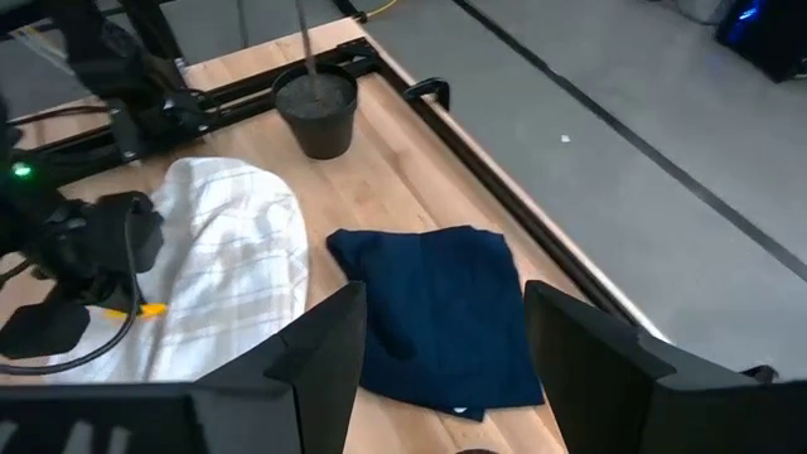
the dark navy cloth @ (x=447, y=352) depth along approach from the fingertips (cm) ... 27
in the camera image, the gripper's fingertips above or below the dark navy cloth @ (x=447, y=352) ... above
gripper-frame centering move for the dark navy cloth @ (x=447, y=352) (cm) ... right: 3 / down: 23
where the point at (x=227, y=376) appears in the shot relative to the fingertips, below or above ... below
